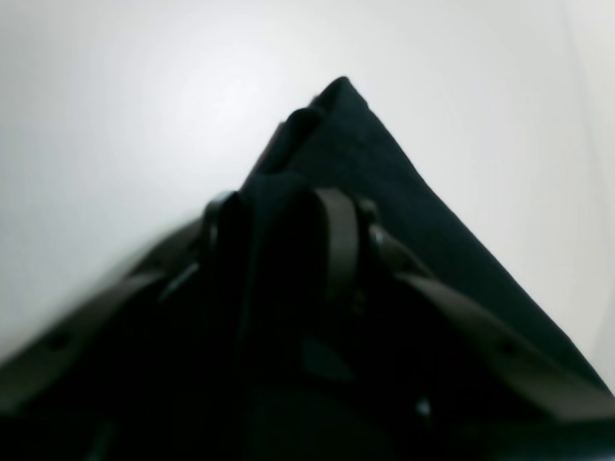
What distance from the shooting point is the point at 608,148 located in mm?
302

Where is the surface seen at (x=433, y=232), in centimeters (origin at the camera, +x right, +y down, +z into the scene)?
(5.8, 0.1, 16.8)

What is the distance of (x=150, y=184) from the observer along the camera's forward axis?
0.394 ft

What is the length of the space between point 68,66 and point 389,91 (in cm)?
14.0

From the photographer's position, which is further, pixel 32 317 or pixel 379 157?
pixel 379 157

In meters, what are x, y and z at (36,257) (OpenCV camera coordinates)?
(-0.085, 0.008, 0.102)

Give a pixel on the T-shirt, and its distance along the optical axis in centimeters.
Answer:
[376,166], 15.2 centimeters

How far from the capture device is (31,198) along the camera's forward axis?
0.334 feet

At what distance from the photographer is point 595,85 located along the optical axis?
294mm

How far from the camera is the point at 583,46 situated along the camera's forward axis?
287 millimetres

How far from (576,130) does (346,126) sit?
0.744 ft

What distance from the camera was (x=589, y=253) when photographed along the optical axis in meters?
0.278

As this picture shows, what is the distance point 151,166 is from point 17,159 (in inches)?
1.55

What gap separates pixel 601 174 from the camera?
293 mm

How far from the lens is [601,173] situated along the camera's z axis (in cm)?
29.3

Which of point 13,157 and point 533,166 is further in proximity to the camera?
point 533,166

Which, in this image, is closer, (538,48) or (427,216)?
(427,216)

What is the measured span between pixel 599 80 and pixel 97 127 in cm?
36.9
